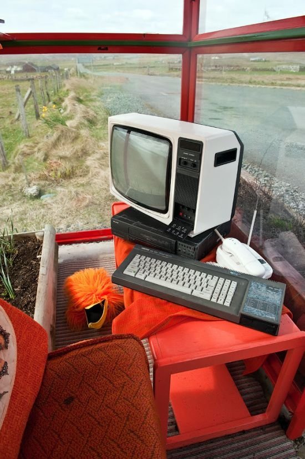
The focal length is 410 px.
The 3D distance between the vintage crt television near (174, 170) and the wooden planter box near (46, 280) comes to 0.71 meters.
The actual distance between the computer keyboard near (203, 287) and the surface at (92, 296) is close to 0.58 meters.
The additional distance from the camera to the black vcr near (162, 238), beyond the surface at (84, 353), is 0.29 meters.
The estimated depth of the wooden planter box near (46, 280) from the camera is 1.63 meters.
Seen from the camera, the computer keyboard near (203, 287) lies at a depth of 1.21 meters.
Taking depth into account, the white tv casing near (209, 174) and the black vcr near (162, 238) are 0.27 meters apart.
